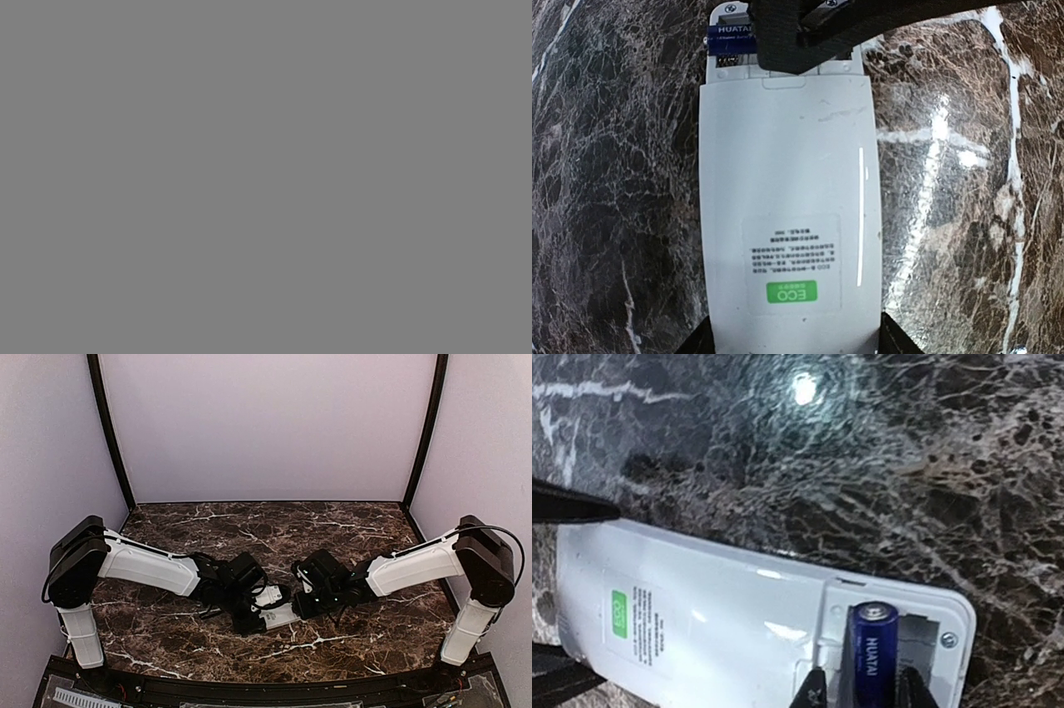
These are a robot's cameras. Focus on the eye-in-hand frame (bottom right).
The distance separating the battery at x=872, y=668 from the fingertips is 0.013 m.
